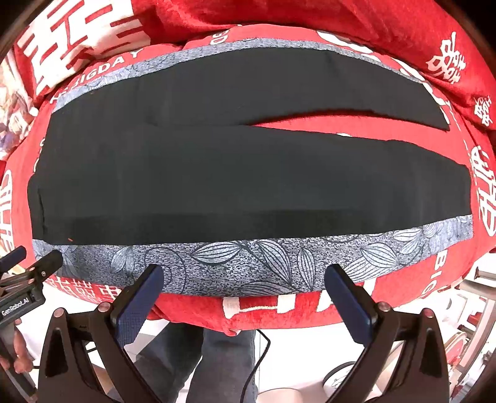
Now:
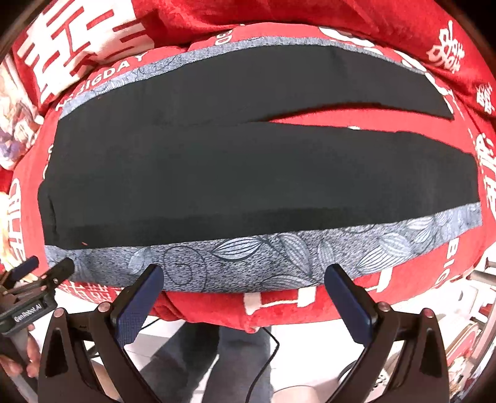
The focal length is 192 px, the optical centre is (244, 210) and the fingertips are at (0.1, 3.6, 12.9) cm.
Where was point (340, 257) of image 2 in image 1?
[321, 266]
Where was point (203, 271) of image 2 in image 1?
[182, 273]
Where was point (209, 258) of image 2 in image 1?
[188, 261]
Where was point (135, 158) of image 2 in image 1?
[127, 155]
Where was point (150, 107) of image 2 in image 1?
[141, 105]
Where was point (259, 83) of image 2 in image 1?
[251, 85]
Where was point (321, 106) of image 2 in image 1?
[312, 111]
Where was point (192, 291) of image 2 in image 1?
[172, 292]
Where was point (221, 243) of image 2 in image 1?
[200, 246]
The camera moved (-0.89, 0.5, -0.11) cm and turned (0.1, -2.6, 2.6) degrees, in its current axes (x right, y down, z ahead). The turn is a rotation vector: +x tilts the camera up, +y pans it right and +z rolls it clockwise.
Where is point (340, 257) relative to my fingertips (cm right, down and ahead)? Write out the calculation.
Match in image 1: (321, 266)
Lens distortion: too large to triangulate
Depth: about 16.7 cm
Right of the camera: about 9.4 cm
Down from the camera: about 4.6 cm
Offset = (right, down, depth) - fingertips = (9.4, 4.6, 16.7) - (0.1, 3.6, 12.9) = (9.3, 1.0, 3.8) cm
Between the fingers? no
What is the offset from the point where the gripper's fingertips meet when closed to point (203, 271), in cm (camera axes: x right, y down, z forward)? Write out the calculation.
Match in image 1: (182, 273)
Lens distortion: small
With the camera's turn undone = (182, 273) rotated by (-0.1, 2.6, -2.6) degrees = (194, 275)
Parallax in x = 194 - 203 = -9 px, too small to triangulate
Depth: about 16.4 cm
Right of the camera: about -3.7 cm
Down from the camera: about 5.5 cm
Offset = (right, down, depth) - fingertips = (-3.7, 5.5, 16.4) - (0.1, 3.6, 12.9) = (-3.8, 1.9, 3.5) cm
Between the fingers? no
